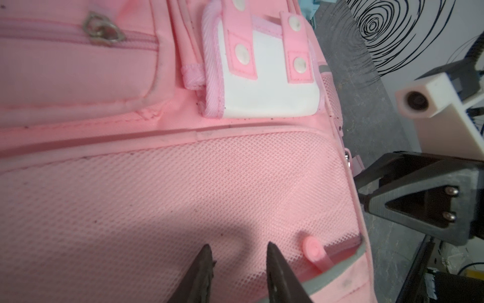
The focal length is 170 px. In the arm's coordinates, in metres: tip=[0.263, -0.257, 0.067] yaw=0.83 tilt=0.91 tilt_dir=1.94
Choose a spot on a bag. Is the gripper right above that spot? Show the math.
Bag: pixel (172, 142)
Spot straight below the gripper: (231, 249)
Error right in the picture ≈ -0.041 m
Error up in the picture ≈ 0.056 m
Picture right, in the arm's axes = (cos(yaw), sin(yaw)) = (cos(0.83), sin(0.83)) = (0.675, 0.738)
Picture up, in the arm's axes = (-sin(yaw), cos(yaw)) = (-0.738, 0.675)
Move = error right · picture right + error up · picture up = -0.041 · (0.675, 0.738) + 0.056 · (-0.738, 0.675) = (-0.069, 0.008) m
Target = tip + move = (0.263, -0.257) + (-0.069, 0.008) = (0.194, -0.249) m
Distance to move = √((-0.069)² + 0.008²) = 0.069 m
Lined up (within 0.02 m)? 0.069 ≥ 0.02, so no
